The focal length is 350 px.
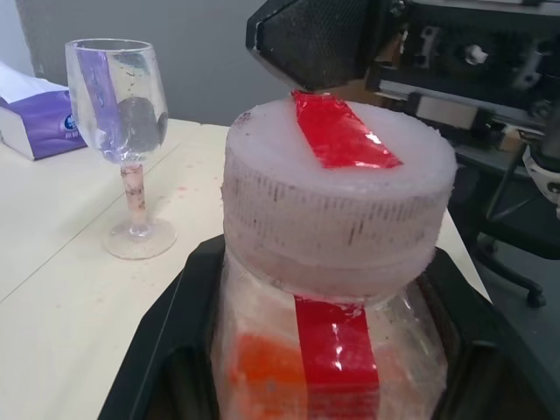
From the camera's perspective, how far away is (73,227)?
1.121ft

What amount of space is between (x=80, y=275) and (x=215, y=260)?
0.270 metres

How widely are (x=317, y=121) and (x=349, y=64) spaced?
0.054 meters

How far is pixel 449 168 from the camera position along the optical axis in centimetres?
6.1

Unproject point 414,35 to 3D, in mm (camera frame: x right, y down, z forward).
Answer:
(43, -58, 115)

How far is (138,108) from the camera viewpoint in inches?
9.90

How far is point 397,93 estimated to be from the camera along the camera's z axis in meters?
0.126

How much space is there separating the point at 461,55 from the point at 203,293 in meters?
0.106

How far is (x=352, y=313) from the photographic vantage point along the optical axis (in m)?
0.062

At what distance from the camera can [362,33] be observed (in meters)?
0.109

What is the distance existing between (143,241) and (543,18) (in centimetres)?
32.4

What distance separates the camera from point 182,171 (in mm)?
465

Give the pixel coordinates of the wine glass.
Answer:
[122, 139]

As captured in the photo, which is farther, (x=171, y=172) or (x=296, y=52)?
(x=171, y=172)

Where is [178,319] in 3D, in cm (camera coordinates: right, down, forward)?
(-1.9, 2.0, 6.2)

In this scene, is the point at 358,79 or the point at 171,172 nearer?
the point at 358,79

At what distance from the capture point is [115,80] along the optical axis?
233mm

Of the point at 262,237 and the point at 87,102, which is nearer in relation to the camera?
the point at 262,237
